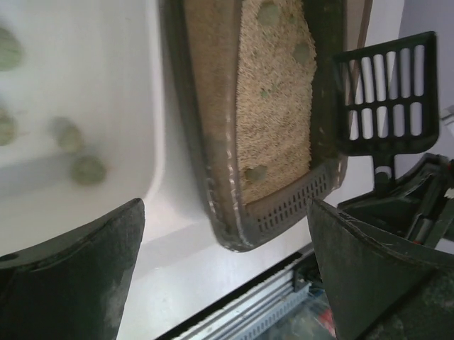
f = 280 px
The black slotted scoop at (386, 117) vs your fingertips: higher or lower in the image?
The black slotted scoop at (386, 117) is higher in the image.
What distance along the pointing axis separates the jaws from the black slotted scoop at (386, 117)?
Still 0.145 m.
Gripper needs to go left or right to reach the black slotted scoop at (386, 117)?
Going by the photo, right.
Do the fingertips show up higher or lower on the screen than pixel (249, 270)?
In the photo, the fingertips appear higher than pixel (249, 270).
